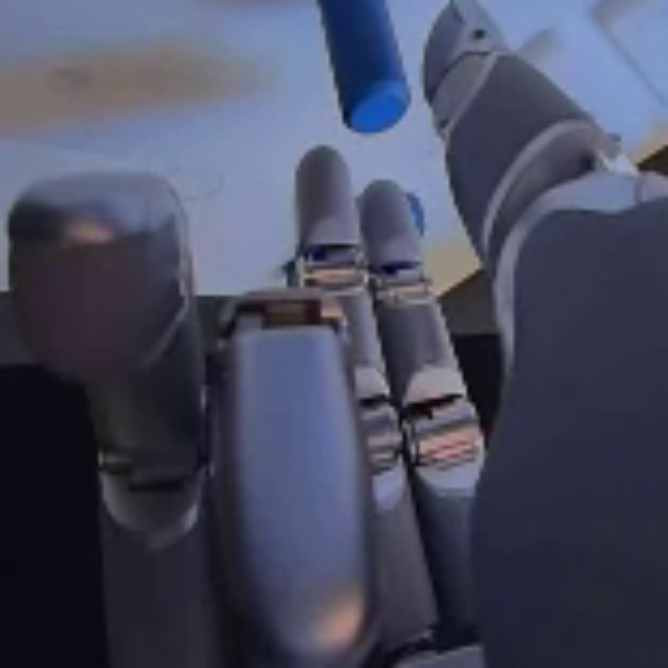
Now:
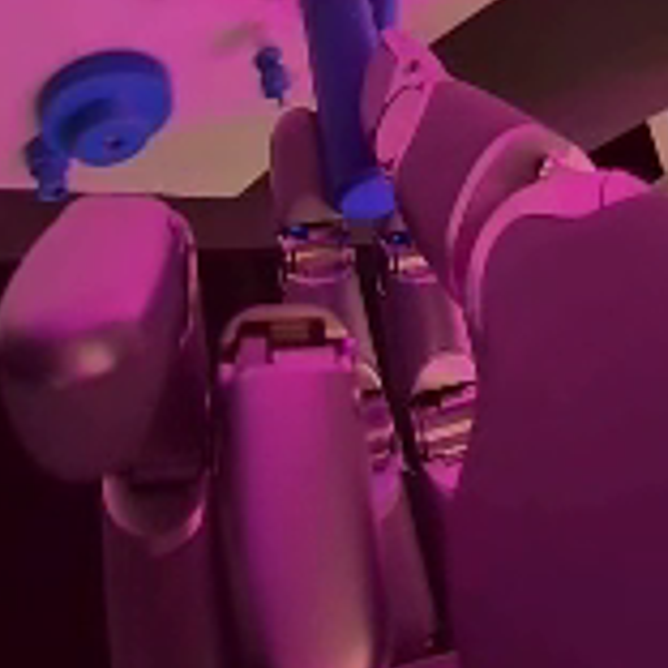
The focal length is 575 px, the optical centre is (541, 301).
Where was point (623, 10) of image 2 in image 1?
out of view
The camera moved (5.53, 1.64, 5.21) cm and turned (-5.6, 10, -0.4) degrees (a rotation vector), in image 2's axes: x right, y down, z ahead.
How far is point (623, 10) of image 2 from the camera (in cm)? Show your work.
In image 1: out of view, so can't triangulate
Estimated depth ≈ 39.5 cm
